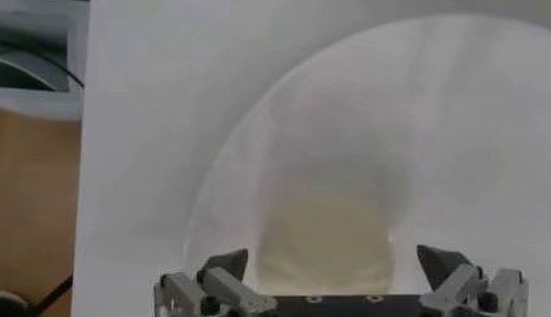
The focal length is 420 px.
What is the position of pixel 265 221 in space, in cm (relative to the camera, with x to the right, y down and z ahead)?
(-0.5, 3.8, 25.2)

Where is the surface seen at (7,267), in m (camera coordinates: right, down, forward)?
(-0.641, 0.263, 1.068)

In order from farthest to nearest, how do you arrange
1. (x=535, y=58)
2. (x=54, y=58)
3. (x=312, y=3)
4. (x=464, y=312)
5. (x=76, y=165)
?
(x=76, y=165), (x=54, y=58), (x=312, y=3), (x=535, y=58), (x=464, y=312)

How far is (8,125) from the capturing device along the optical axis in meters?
1.04

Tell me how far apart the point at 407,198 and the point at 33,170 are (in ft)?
3.36

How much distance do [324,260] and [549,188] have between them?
0.14m

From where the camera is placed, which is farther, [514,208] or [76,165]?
[76,165]

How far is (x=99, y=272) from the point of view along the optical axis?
0.900ft

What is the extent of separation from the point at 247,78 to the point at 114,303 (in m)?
0.16

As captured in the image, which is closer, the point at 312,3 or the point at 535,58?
the point at 535,58

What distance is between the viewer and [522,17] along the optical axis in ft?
0.79

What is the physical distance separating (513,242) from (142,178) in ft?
0.76

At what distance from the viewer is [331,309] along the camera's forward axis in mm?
155

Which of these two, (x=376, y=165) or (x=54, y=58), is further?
(x=54, y=58)

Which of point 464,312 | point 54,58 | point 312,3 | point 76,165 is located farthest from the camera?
point 76,165

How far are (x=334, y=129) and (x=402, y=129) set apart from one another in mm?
40

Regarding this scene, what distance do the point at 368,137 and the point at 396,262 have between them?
79mm

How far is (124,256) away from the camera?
27.2 centimetres

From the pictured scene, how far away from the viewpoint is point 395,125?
243mm

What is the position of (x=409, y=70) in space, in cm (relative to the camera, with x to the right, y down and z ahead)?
(7.7, -5.0, 23.4)

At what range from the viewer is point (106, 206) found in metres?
0.27

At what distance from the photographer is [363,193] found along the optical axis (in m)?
0.25

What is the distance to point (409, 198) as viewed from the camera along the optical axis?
24.8 cm
